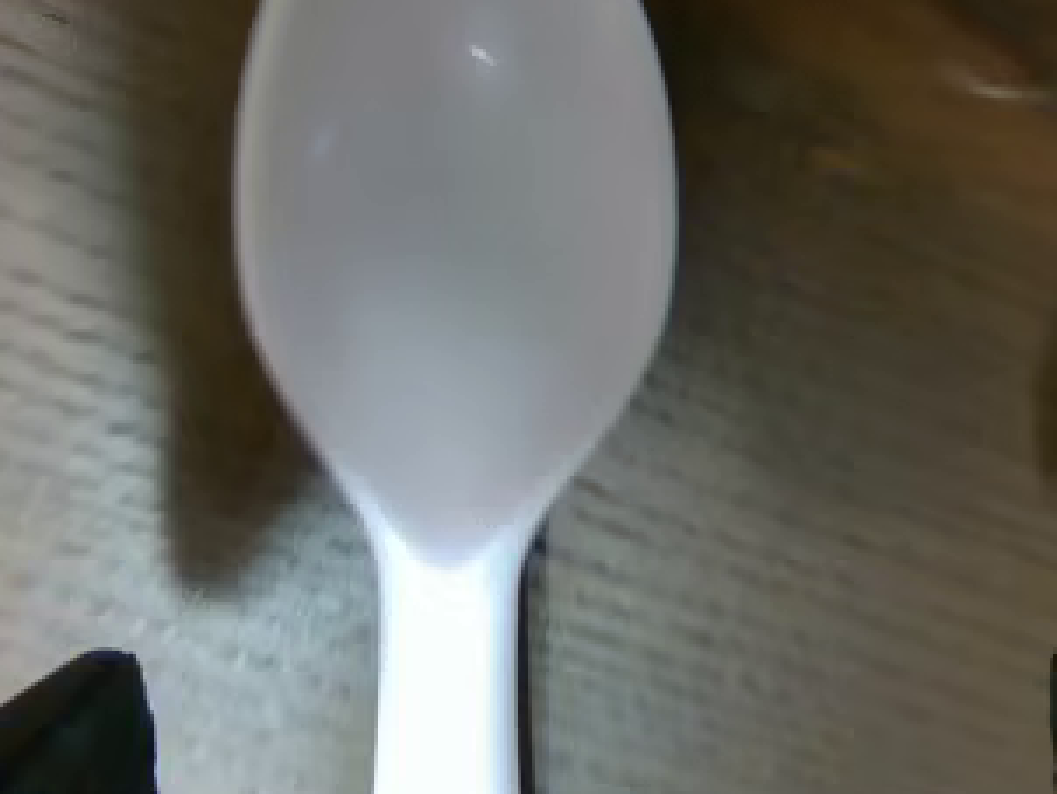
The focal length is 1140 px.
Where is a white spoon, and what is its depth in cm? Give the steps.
Pixel: (456, 155)
Edge pixels: (274, 379), (638, 379)
Size in the image = 638 - 274 = 364 px
Physical size ≈ 2.9 cm
Distance = focal length × physical size / size in the image = 1140 × 2.9 / 364 = 9.1 cm
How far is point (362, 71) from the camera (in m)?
0.081
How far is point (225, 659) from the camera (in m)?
0.115
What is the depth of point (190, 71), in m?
0.088
